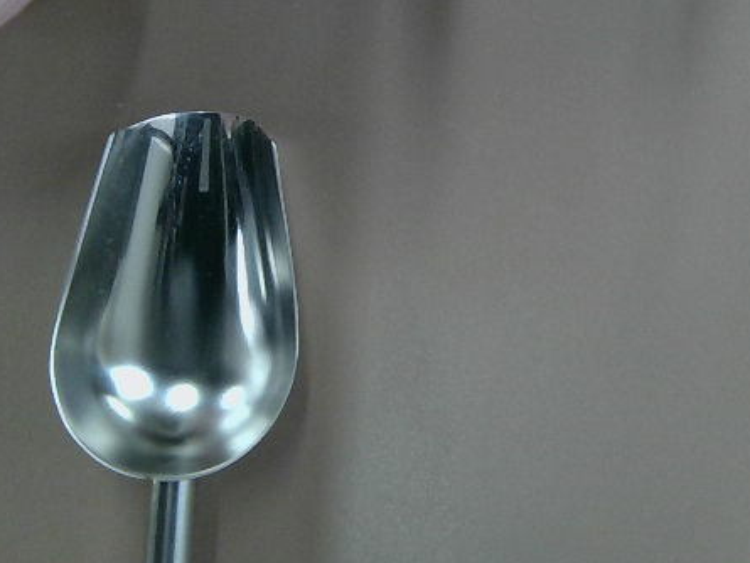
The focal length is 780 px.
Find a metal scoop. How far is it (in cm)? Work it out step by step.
Pixel: (176, 327)
Opposite edges: (60, 315), (293, 373)
Span in the image = sqrt((293 - 60)**2 + (373 - 315)**2) = 240 px
Actual span ~ 9.6 cm
Depth = focal length * actual span / span in the image = 780 * 9.6 / 240 = 31.2 cm
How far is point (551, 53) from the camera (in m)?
0.347
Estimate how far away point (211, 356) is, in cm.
32.0
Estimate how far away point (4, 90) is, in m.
0.343
